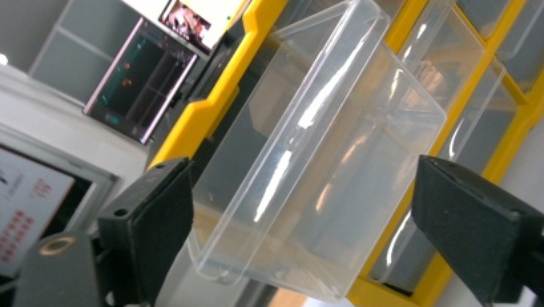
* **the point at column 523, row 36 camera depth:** 0.267 meters.
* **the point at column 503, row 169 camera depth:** 0.299 meters.
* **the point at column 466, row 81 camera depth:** 0.260 meters.
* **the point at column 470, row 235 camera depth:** 0.071 meters.
